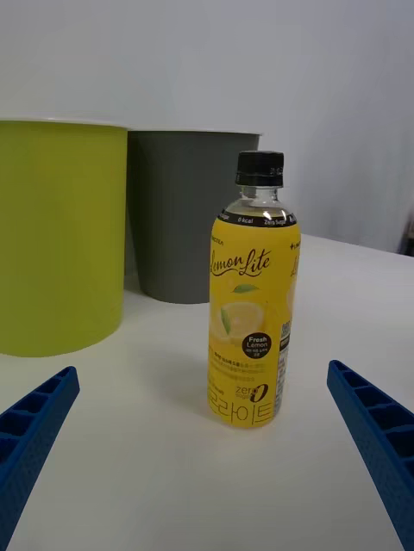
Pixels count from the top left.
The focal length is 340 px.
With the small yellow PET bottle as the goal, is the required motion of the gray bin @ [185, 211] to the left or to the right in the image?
Right
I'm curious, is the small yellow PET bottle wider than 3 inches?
No
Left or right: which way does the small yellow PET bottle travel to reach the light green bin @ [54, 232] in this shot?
Left
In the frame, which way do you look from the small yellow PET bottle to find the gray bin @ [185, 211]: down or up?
Up
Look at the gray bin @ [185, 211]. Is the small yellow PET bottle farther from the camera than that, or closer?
Closer
